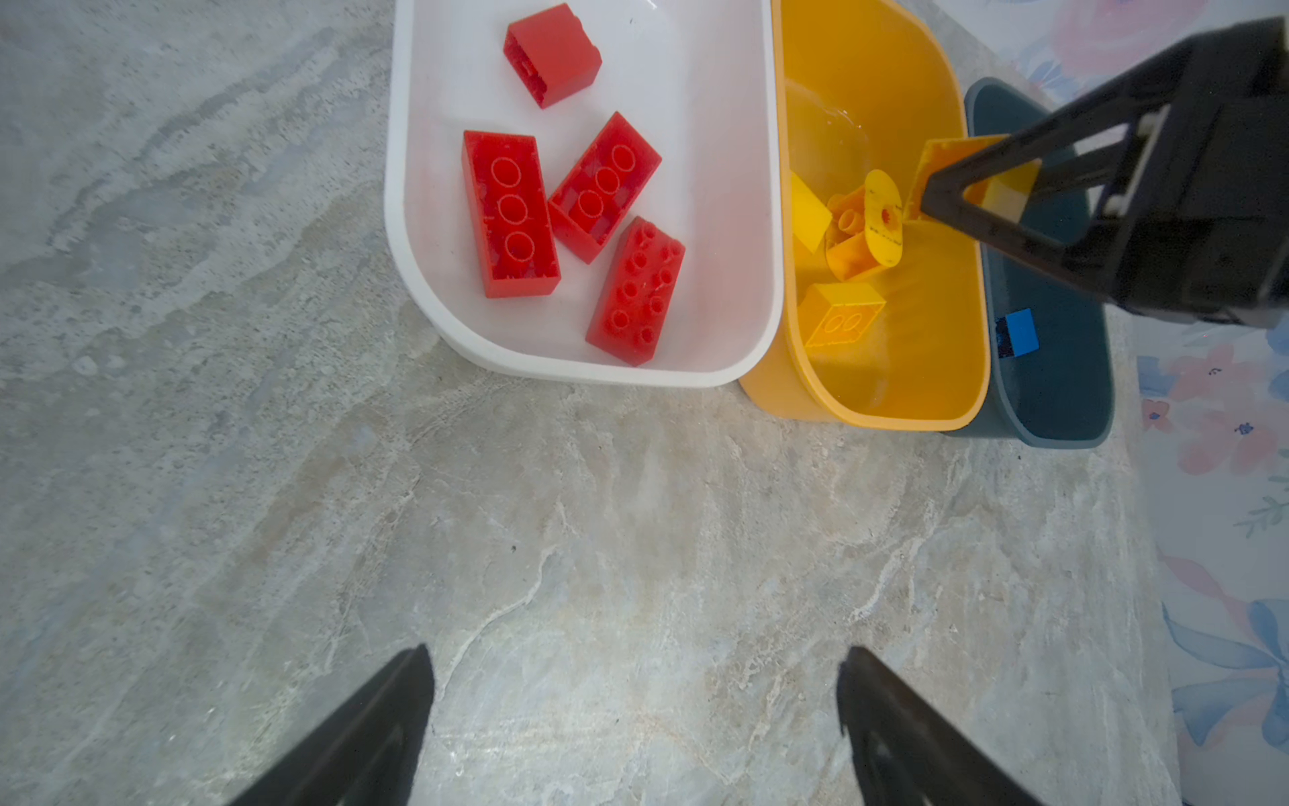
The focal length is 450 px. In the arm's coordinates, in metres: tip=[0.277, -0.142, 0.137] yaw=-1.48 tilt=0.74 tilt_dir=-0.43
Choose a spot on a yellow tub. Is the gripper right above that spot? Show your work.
Yellow tub: at (870, 96)
Spot straight below the gripper: (512, 575)
Offset right in the picture: about 0.232 m
Offset up in the picture: about 0.295 m
Picture right, in the arm's axes = (cos(yaw), sin(yaw)) = (cos(-1.48), sin(-1.48)) = (0.091, -0.996)
Picture up, in the arm's axes = (-sin(yaw), cos(yaw)) = (0.996, 0.091)
Move = offset right * picture right + offset up * picture up = 0.232 * (0.091, -0.996) + 0.295 * (0.996, 0.091) = (0.315, -0.204) m
Goal = tip + move = (0.277, -0.142) + (0.315, -0.204) = (0.592, -0.346) m
Distance to move = sqrt(0.315^2 + (-0.204)^2) = 0.375 m
Lined up (within 0.02 m)? 0.375 >= 0.02, so no
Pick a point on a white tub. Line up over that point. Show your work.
White tub: at (687, 74)
Spot straight below the gripper: (512, 575)
Offset right in the picture: about 0.089 m
Offset up in the picture: about 0.267 m
Picture right, in the arm's axes = (cos(yaw), sin(yaw)) = (cos(-1.48), sin(-1.48)) = (0.091, -0.996)
Picture up, in the arm's axes = (-sin(yaw), cos(yaw)) = (0.996, 0.091)
Move = offset right * picture right + offset up * picture up = 0.089 * (0.091, -0.996) + 0.267 * (0.996, 0.091) = (0.274, -0.064) m
Goal = tip + move = (0.277, -0.142) + (0.274, -0.064) = (0.551, -0.206) m
Distance to move = sqrt(0.274^2 + (-0.064)^2) = 0.281 m
Lined up already (within 0.02 m)? 0.281 >= 0.02, so no
